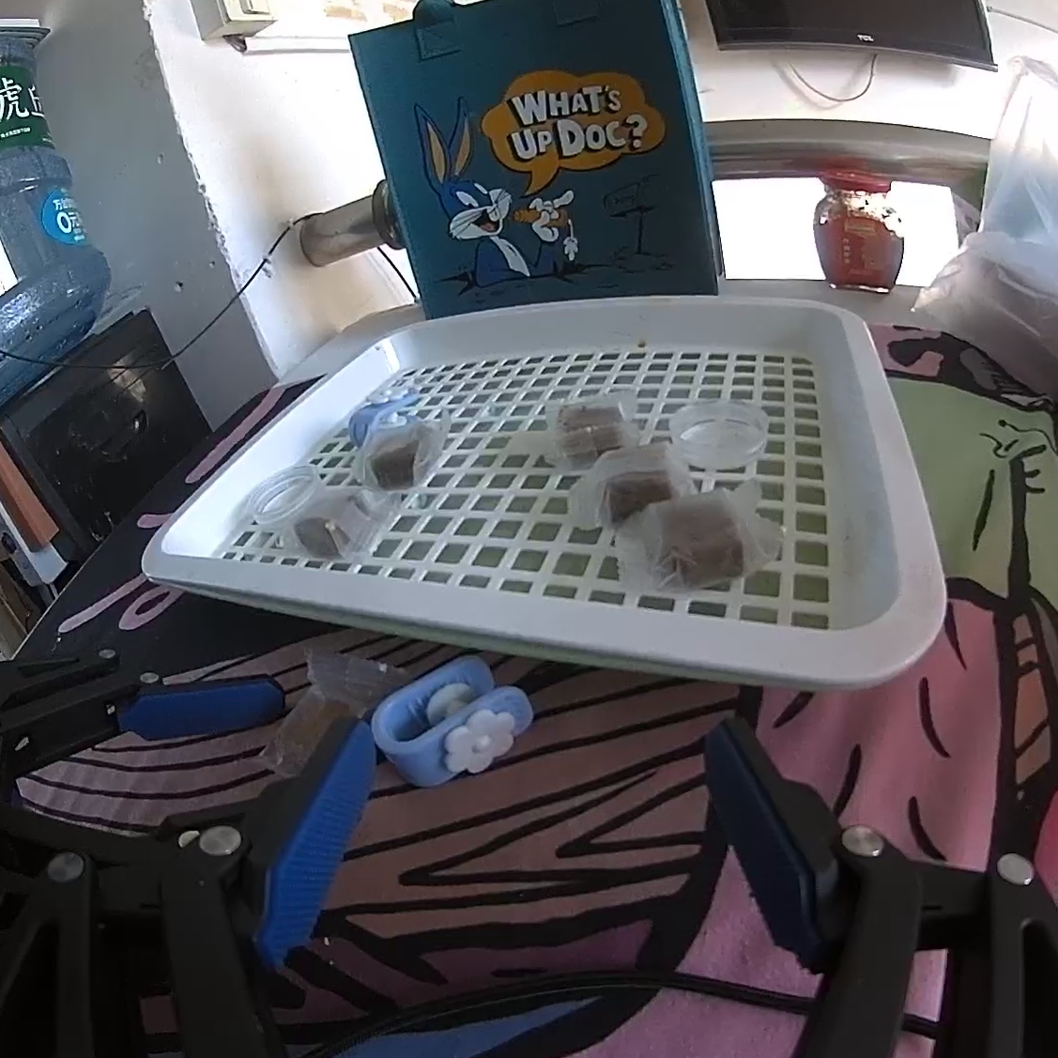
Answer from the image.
- Judging by the image, which way, down or up, should the blue clip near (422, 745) go to reach the white tray near (485, 559)?
- up
- To put the white flower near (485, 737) at the white tray near (485, 559), which way in the frame must it move? Answer with up or down.
- up
- Looking at the gripper camera image, is the blue clip wider than 1.7 cm?
- yes
